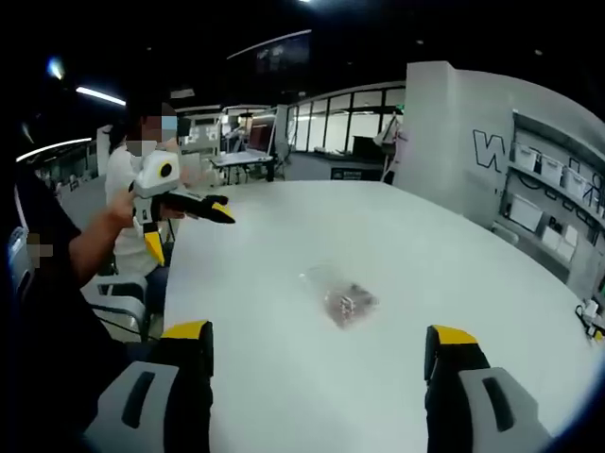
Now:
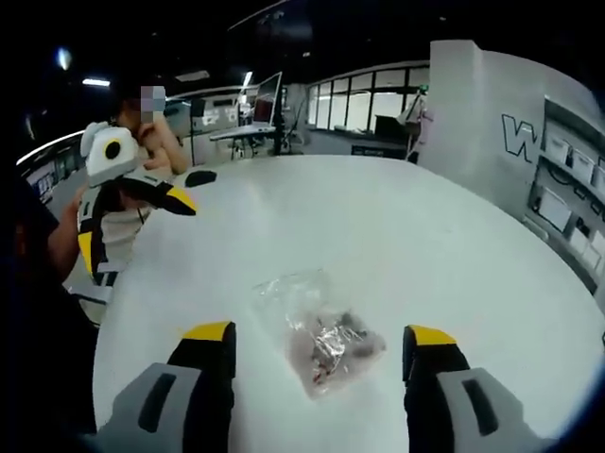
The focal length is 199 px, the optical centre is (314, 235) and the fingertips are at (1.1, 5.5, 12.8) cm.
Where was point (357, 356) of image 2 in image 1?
[365, 306]
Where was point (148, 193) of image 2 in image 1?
[192, 207]
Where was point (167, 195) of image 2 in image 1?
[212, 208]
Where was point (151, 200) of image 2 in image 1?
[195, 212]
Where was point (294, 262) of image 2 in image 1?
[313, 263]
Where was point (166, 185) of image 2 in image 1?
[211, 200]
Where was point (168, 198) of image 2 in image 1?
[213, 211]
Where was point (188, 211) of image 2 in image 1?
[230, 221]
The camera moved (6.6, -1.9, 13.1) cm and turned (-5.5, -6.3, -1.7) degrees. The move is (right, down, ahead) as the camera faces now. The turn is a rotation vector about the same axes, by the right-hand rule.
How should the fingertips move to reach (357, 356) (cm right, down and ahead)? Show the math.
Same point in image 1: (365, 306)
Lens distortion: too large to triangulate
Depth ≈ 15.1 cm
Right of the camera ≈ 3.9 cm
Down from the camera ≈ 10.8 cm
From the fingertips = (right, down, depth) − fingertips = (3.9, 10.8, 15.1) − (1.1, 5.5, 12.8) = (2.8, 5.3, 2.3) cm
Is that point where the fingertips would close? no
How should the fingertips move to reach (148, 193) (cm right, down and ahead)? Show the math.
Same point in image 1: (192, 207)
Lens distortion: too large to triangulate
Depth ≈ 19.4 cm
Right of the camera ≈ -22.1 cm
Down from the camera ≈ -5.5 cm
From the fingertips = (right, down, depth) − fingertips = (-22.1, -5.5, 19.4) − (1.1, 5.5, 12.8) = (-23.2, -11.0, 6.6) cm
Is that point where the fingertips would close? no
